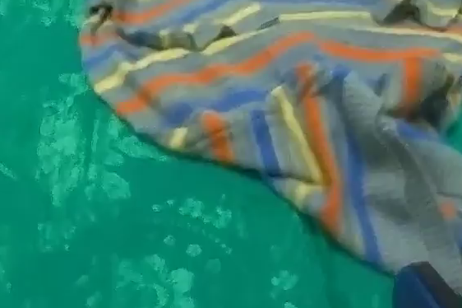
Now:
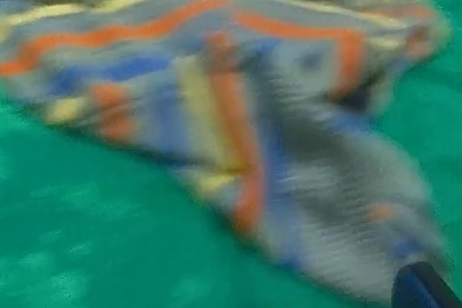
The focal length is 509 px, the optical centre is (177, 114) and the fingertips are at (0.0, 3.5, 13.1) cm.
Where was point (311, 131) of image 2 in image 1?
[381, 143]
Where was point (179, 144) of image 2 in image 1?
[274, 161]
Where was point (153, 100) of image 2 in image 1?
[250, 126]
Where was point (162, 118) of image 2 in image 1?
[258, 140]
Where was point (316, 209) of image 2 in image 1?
[388, 211]
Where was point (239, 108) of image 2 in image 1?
[321, 127]
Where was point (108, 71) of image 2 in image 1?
[212, 103]
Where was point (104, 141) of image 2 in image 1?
[214, 161]
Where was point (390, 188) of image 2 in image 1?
[452, 190]
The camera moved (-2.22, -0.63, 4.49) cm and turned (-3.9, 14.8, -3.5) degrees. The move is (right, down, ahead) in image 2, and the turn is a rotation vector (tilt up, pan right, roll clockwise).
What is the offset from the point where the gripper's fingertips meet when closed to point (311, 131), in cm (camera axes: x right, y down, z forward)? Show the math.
Match in image 1: (381, 143)
Lens distortion: too large to triangulate
Depth by eye ≈ 25.0 cm
Right of the camera ≈ 6.8 cm
Down from the camera ≈ 0.8 cm
From the fingertips = (right, down, depth) - fingertips = (6.8, 0.8, 25.0) - (0.0, 3.5, 13.1) = (6.8, -2.7, 11.9) cm
Between the fingers? no
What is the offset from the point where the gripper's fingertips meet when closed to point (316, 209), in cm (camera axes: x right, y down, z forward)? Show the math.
Match in image 1: (388, 211)
Lens distortion: too large to triangulate
Depth by eye ≈ 23.5 cm
Right of the camera ≈ 6.7 cm
Down from the camera ≈ 4.5 cm
From the fingertips = (right, down, depth) - fingertips = (6.7, 4.5, 23.5) - (0.0, 3.5, 13.1) = (6.7, 1.0, 10.4) cm
Between the fingers? no
